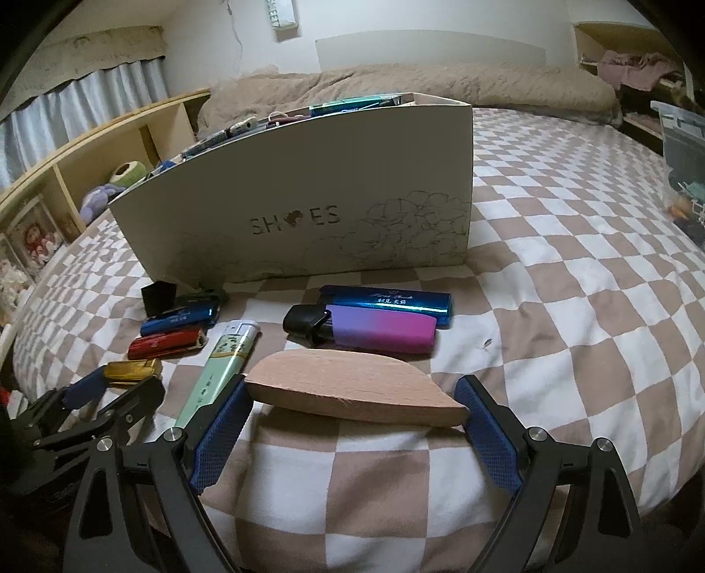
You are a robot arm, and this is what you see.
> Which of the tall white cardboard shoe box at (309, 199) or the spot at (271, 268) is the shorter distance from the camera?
tall white cardboard shoe box at (309, 199)
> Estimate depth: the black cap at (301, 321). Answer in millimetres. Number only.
145
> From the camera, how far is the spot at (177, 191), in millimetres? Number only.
155
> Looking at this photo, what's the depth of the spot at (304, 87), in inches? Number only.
33.0
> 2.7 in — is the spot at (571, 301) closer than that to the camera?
no
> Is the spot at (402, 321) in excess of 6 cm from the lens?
yes
